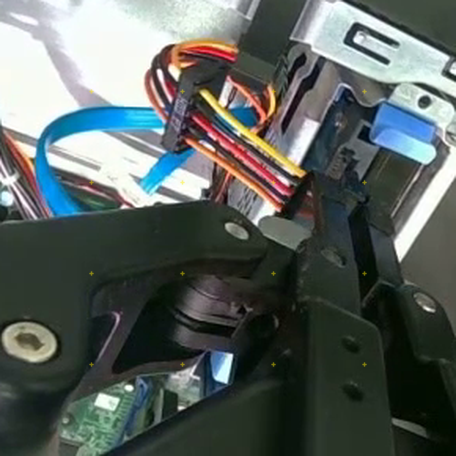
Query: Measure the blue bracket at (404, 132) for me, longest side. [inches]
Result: 0.7 in
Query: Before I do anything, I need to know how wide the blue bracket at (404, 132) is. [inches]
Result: 0.4 in
